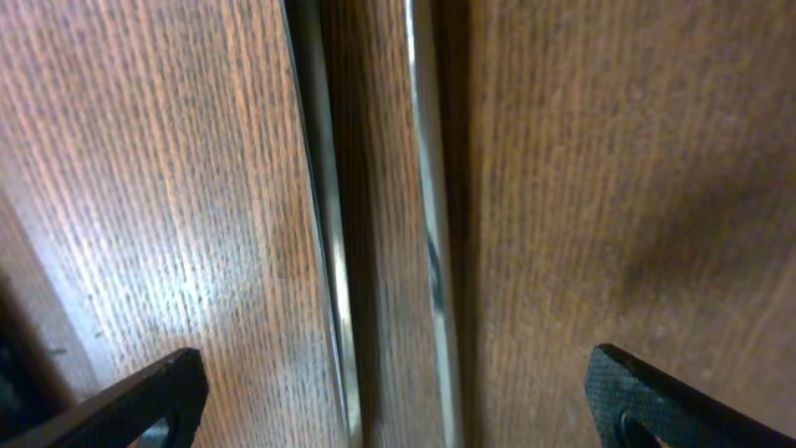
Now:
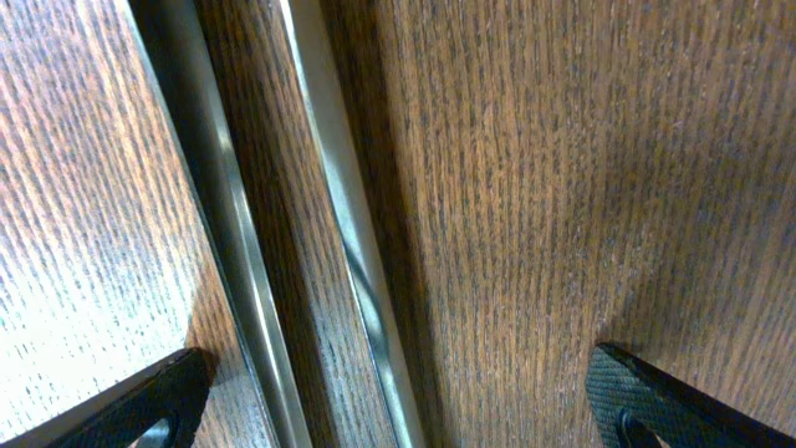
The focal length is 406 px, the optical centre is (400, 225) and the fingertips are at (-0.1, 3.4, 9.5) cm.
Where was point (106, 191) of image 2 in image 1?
[215, 133]
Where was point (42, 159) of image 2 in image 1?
[169, 102]
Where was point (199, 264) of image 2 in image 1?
[284, 203]
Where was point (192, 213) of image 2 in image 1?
[285, 159]
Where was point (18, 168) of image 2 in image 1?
[147, 107]
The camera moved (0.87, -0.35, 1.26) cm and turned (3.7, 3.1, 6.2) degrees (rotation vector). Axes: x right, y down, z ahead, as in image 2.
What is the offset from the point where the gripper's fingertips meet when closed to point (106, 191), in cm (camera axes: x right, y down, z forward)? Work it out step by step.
Same point in image 1: (215, 133)
Lens distortion: small
Corrected for the turn = (215, 133) rotated by (-3.7, -3.1, -6.2) degrees = (182, 180)
Shift in x = 182 − 106 = 76 px
Pixels from centre = 182 − 400 = -218 px
Depth = (focal length × move right − pixels from centre × move ahead) ÷ shift = (406 × 0.87 − (-218) × 1.26) ÷ 76 = (353.22 − (-274.68)) ÷ 76 = 627.9 ÷ 76 = 8.3 cm
Right of the camera = (x − centre x) × depth ÷ focal length = (106 − 400) × 8.3 ÷ 406 = -6.0 cm
Down from the camera = (y − centre y) × depth ÷ focal length = (191 − 225) × 8.3 ÷ 406 = -0.7 cm
Offset = (right, down, depth) − fingertips = (-6.0, -0.7, 8.3) − (-0.1, 3.4, 9.5) = (-5.9, -4.1, -1.2) cm
Would the fingertips close on that exact spot? no
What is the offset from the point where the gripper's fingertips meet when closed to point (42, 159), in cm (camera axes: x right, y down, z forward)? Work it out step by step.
Same point in image 1: (169, 102)
Lens distortion: small
Corrected for the turn = (169, 102) rotated by (-3.7, -3.1, -6.2) degrees = (132, 154)
Shift in x = 132 − 42 = 90 px
Pixels from centre = 132 − 400 = -268 px
Depth = (focal length × move right − pixels from centre × move ahead) ÷ shift = (406 × 0.87 − (-268) × 1.26) ÷ 90 = (353.22 − (-337.68)) ÷ 90 = 690.9 ÷ 90 = 7.7 cm
Right of the camera = (x − centre x) × depth ÷ focal length = (42 − 400) × 7.7 ÷ 406 = -6.8 cm
Down from the camera = (y − centre y) × depth ÷ focal length = (159 − 225) × 7.7 ÷ 406 = -1.3 cm
Offset = (right, down, depth) − fingertips = (-6.8, -1.3, 7.7) − (-0.1, 3.4, 9.5) = (-6.7, -4.7, -1.8) cm
Would the fingertips close on that exact spot? no
